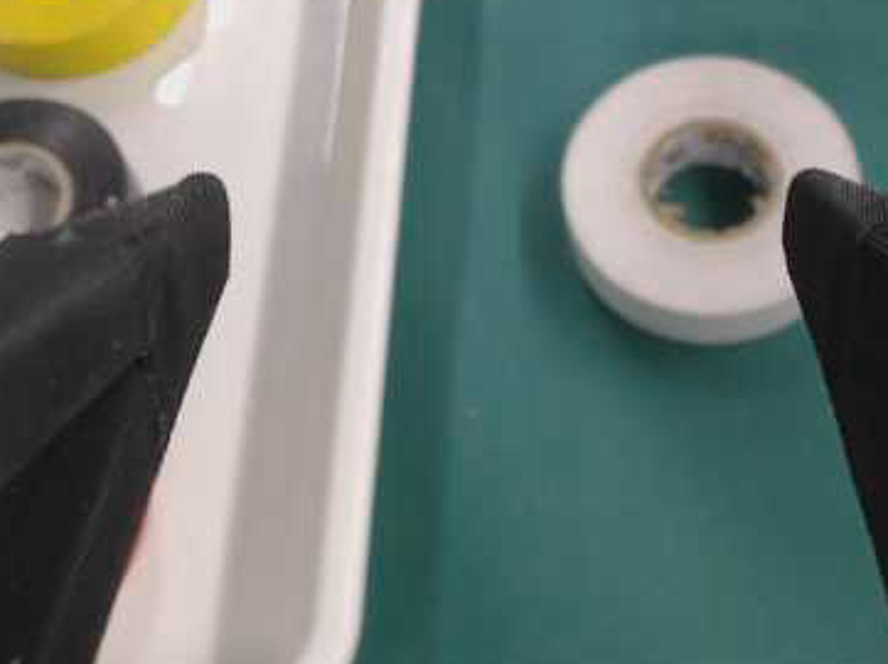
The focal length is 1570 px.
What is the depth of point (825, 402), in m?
0.389
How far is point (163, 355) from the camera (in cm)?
14.9
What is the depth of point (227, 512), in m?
0.385
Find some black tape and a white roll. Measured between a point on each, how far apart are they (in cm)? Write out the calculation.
Black tape: at (40, 151), depth ≈ 41.6 cm
White roll: at (689, 284), depth ≈ 38.8 cm
Difference in the image plane ≈ 17.2 cm
Depth difference = 41.6 − 38.8 = 2.8 cm
Total distance = √(difference in the image plane² + depth difference²) = √(17.2² + 2.8²) = 17.4 cm
